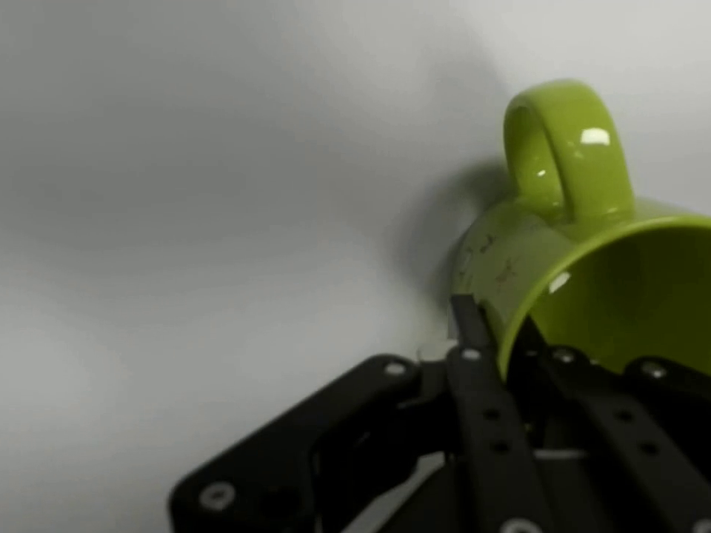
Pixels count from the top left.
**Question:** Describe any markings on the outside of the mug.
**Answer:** There are small, dark, thin marks on the outside of the mug near the handle.

**Question:** Depth estimate for the green mug located at x=677, y=289, please. Reply in plain English.
**Answer:** The green mug located at x=677, y=289 is at a depth of 178 millimetres.

**Question:** Give me the depth of point x=407, y=249. Reply in plain English.
**Answer:** The depth of point x=407, y=249 is 224 millimetres.

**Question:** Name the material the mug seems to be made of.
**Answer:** Glazed ceramic

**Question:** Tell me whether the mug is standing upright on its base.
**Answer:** No, the mug is lying on its side.

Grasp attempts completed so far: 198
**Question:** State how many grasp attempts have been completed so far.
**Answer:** 198 grasp attempts have been completed so far.

